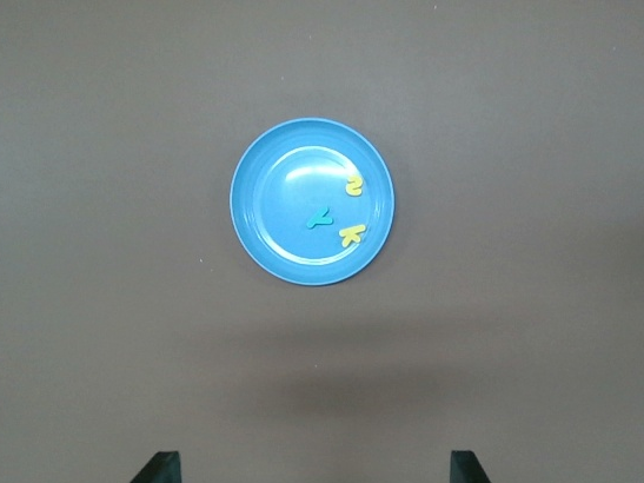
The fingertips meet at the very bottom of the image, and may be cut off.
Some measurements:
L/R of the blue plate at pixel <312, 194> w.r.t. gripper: left
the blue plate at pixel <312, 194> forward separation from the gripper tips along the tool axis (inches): 16
